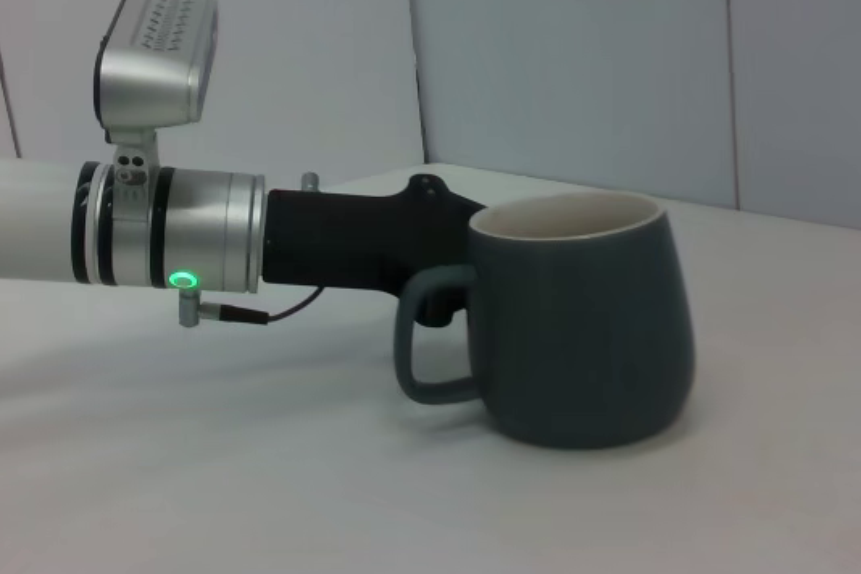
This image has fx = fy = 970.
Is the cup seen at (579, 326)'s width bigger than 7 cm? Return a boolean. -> true
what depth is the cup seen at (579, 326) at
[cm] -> 38.7 cm
